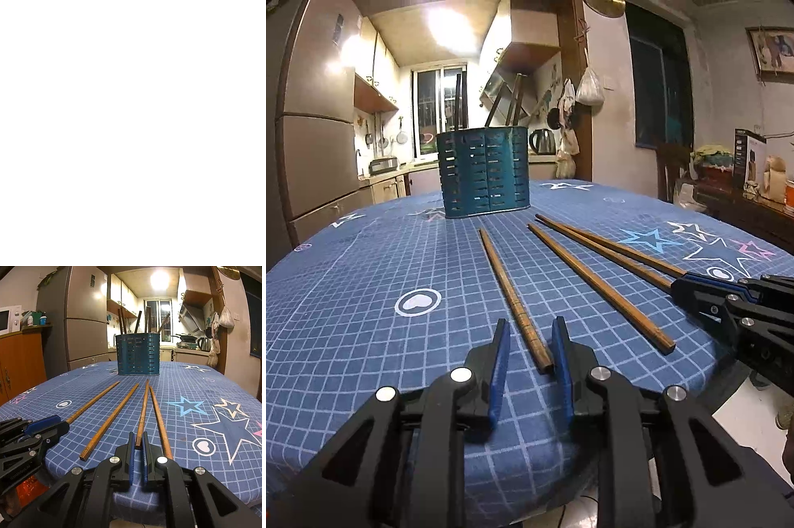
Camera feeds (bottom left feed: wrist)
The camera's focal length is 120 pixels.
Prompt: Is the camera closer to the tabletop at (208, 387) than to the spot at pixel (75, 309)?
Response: Yes

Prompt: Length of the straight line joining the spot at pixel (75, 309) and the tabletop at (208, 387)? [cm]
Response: About 103.8 cm, straight-line.

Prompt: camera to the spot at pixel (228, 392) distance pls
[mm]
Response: Approximately 244 mm.

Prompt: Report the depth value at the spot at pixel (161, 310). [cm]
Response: That's 281.9 cm.

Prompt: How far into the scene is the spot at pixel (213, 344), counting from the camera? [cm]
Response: Somewhere near 110.4 cm.

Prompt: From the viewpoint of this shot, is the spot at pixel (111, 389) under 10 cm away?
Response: No

